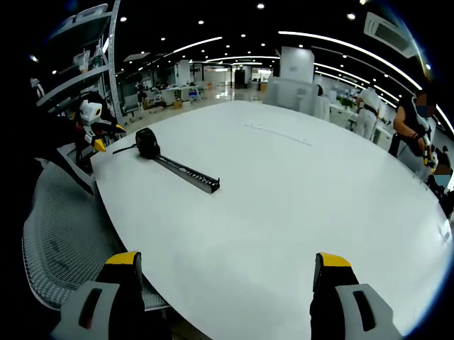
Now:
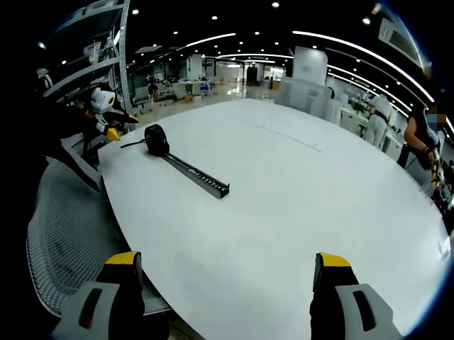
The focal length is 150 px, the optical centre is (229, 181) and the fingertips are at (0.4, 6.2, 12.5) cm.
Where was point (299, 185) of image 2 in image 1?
[291, 179]
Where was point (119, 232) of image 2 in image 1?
[114, 233]
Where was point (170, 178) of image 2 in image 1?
[162, 178]
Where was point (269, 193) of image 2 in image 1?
[261, 186]
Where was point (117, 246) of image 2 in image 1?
[112, 246]
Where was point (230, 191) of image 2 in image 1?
[221, 185]
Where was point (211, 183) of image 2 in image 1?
[202, 180]
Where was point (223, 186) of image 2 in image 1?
[213, 181]
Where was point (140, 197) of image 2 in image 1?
[134, 198]
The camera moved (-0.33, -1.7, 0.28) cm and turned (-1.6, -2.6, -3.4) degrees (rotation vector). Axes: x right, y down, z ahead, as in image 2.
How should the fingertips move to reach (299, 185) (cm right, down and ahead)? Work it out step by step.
Match in image 1: (291, 179)
Lens distortion: small
Corrected for the turn = (291, 179) rotated by (1.6, 2.6, 3.4) degrees = (299, 179)
Parallax in y = 179 - 185 = -6 px, too small to triangulate
Depth: about 31.4 cm
Right of the camera: about 15.9 cm
Down from the camera: about 1.1 cm
From the fingertips = (right, down, depth) - fingertips = (15.9, 1.1, 31.4) - (0.4, 6.2, 12.5) = (15.5, -5.1, 18.9) cm
Would closing now pinch that exact spot? no
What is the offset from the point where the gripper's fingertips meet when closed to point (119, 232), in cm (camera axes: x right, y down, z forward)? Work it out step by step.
Match in image 1: (114, 233)
Lens distortion: large, but it has little effect on this depth
Corrected for the turn = (114, 233) rotated by (1.6, 2.6, 3.4) degrees = (123, 220)
Parallax in y = 220 - 232 = -12 px
Pixels from centre = 220 - 181 = 39 px
Depth = (focal length * move down - pixels from centre * move ahead) / parallax = (150 * (-1.7) - 39 * 0.28) / (-12) = (-255 - 10.92) / (-12) = -265.92 / (-12) = 22.2 cm
Right of the camera: about -21.3 cm
Down from the camera: about 10.0 cm
From the fingertips = (right, down, depth) - fingertips = (-21.3, 10.0, 22.2) - (0.4, 6.2, 12.5) = (-21.7, 3.8, 9.7) cm
Would closing now pinch that exact spot? no
